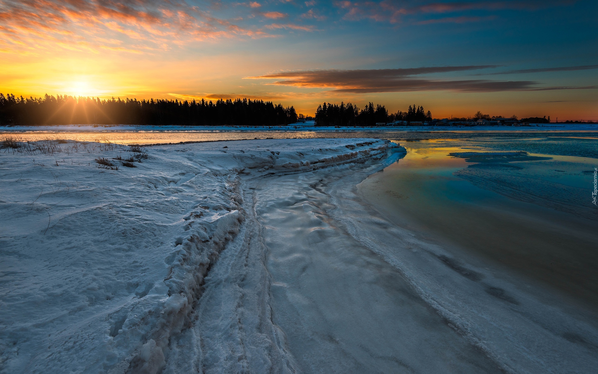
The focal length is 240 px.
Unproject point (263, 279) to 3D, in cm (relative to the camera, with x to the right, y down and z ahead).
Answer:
(-52, 136, 348)

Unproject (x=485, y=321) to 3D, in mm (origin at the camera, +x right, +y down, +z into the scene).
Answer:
(2193, 1587, 2773)

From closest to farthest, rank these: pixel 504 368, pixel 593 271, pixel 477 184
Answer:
pixel 504 368
pixel 593 271
pixel 477 184

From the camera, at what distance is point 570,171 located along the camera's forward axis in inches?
442

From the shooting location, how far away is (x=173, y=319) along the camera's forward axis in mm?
2400

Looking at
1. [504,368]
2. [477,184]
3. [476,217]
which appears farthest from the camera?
[477,184]

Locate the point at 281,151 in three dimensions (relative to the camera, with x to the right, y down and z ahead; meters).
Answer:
(-1.01, -2.06, 13.70)

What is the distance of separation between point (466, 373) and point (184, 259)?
340cm

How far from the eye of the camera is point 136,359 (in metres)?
1.89

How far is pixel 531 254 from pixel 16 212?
840cm

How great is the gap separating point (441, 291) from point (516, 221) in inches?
163

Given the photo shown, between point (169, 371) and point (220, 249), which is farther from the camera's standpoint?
point (220, 249)

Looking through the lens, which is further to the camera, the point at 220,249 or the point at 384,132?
the point at 384,132

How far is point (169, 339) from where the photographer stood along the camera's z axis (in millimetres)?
2295

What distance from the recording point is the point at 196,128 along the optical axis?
197ft

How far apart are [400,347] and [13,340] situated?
3370mm

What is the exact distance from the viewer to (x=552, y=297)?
10.5 feet

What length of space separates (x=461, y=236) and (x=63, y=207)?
7.34 m

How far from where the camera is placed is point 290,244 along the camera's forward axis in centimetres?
461

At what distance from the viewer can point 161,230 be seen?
3.77 meters

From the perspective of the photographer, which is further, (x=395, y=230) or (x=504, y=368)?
(x=395, y=230)

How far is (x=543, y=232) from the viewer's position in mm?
5133

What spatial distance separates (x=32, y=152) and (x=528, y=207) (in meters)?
15.2
